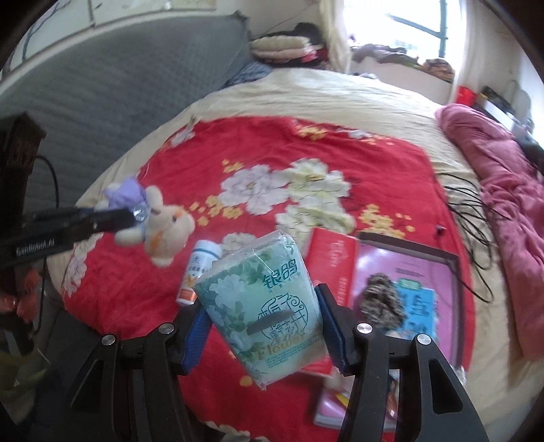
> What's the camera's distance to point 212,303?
Approx. 90 mm
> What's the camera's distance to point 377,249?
Approx. 329 mm
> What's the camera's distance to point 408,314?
Approx. 259 mm
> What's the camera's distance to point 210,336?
Approx. 269 mm
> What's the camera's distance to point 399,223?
Approx. 368 mm
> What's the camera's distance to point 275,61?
Approx. 1361 mm
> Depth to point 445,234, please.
Approx. 337 mm
